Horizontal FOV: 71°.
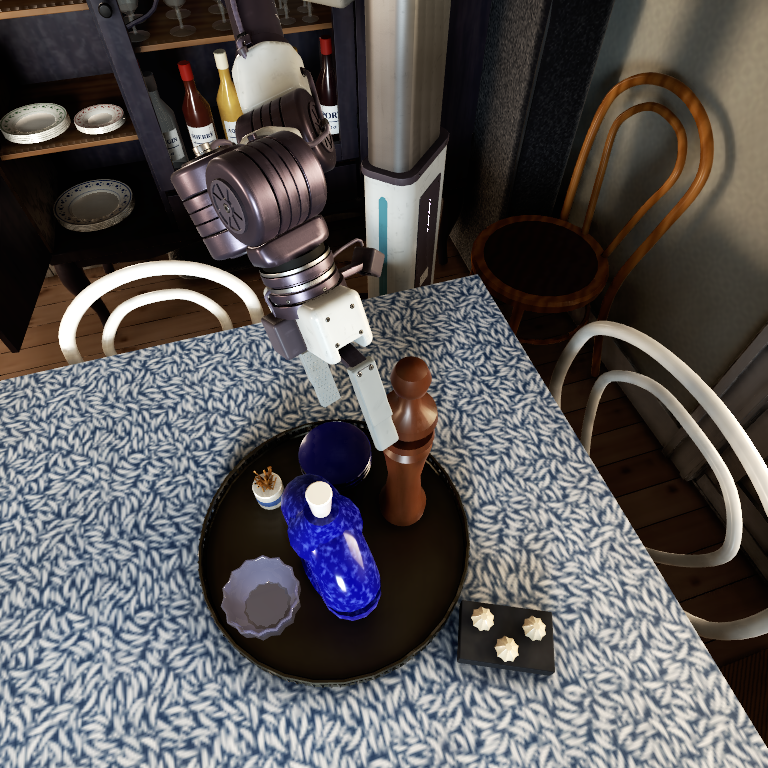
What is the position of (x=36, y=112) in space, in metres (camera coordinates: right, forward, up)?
(-0.960, 1.497, 0.750)

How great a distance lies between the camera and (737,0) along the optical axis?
115.1 cm

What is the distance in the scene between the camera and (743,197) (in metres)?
1.25

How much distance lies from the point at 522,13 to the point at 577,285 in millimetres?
716

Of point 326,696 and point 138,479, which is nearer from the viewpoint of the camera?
point 326,696

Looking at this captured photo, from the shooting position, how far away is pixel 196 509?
0.79m

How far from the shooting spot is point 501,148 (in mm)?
1680

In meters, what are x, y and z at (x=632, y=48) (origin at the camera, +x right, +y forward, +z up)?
(0.670, 1.460, 0.904)

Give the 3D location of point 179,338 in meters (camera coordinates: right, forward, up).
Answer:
(-0.753, 1.993, 0.167)

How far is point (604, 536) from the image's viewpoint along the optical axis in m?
0.77

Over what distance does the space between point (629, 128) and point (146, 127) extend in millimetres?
1329

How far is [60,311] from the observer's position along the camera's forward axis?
2.07m

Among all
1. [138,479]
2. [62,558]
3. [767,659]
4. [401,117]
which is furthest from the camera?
[767,659]

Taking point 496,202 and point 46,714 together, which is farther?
point 496,202

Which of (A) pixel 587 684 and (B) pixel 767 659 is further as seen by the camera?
(B) pixel 767 659

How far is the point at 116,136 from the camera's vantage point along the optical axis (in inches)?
57.86

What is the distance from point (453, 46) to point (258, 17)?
1.05 meters

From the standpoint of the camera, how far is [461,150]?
69.60 inches

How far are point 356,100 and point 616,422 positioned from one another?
1278 millimetres

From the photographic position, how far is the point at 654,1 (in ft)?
4.44

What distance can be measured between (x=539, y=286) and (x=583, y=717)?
43.71 inches

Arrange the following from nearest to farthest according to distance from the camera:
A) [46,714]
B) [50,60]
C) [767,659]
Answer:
[46,714], [767,659], [50,60]

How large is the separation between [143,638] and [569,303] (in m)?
1.25
